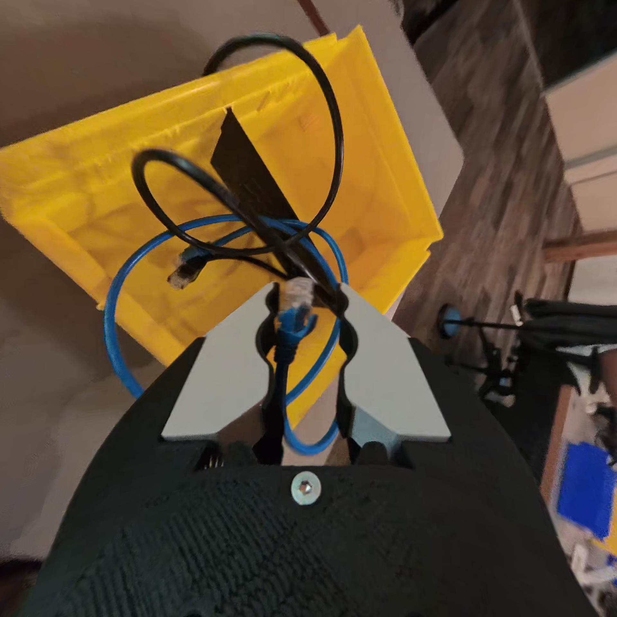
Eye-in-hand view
* **greater camera distance (pixel column 29, row 402, pixel column 289, row 94):** pixel column 289, row 94
* **pixel column 494, row 317 z distance from camera:** 216.6cm
* **closer: pixel column 363, row 218 or pixel column 41, row 18:** pixel column 41, row 18
* **camera proximity pixel column 2, row 140 vs pixel column 357, row 202:** pixel column 2, row 140
